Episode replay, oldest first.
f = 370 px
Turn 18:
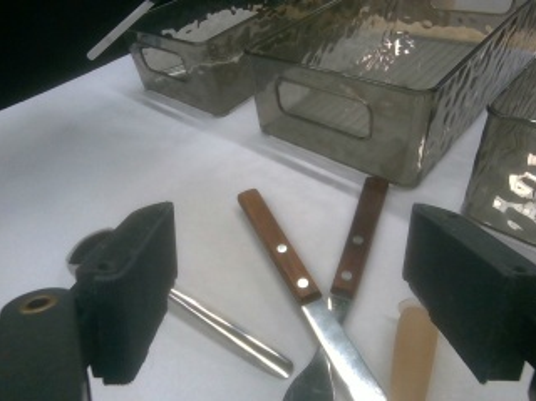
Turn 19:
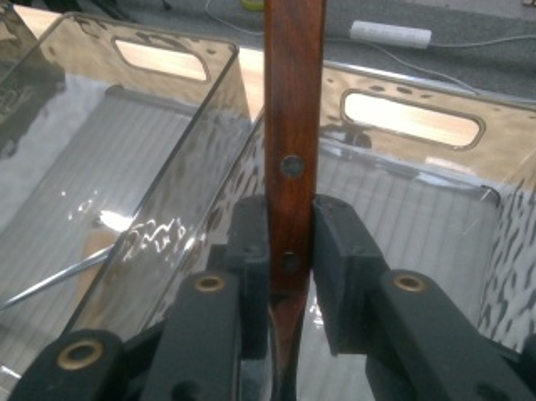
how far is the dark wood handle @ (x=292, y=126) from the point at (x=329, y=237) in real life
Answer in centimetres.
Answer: 2.7 cm
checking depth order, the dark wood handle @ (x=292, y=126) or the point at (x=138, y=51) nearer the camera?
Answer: The dark wood handle @ (x=292, y=126)
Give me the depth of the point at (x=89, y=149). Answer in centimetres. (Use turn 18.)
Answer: 36.0 cm
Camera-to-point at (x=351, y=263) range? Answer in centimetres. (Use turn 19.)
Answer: 7.0 cm
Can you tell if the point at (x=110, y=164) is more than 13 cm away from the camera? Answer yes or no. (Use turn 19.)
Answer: Yes
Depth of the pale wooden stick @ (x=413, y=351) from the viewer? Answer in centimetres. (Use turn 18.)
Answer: 16.5 cm
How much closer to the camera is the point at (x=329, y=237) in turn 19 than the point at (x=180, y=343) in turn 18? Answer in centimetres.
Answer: 11.9 cm
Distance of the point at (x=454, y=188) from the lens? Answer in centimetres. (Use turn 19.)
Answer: 25.9 cm
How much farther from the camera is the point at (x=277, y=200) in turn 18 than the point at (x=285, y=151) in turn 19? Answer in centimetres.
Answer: 18.4 cm
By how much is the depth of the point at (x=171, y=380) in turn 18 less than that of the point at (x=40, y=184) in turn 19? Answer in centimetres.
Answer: 11.1 cm
